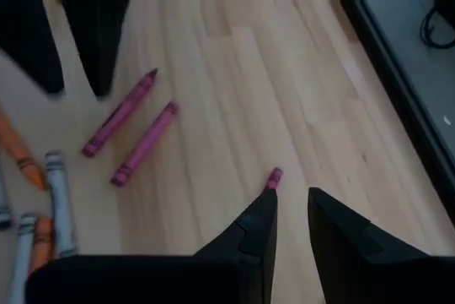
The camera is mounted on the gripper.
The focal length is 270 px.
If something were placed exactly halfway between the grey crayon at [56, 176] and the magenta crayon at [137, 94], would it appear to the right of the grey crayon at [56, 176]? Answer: yes
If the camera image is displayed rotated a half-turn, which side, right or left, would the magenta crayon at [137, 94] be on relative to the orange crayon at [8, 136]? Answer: left
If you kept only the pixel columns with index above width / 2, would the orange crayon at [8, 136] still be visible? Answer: no
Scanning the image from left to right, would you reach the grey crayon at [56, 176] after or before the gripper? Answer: before
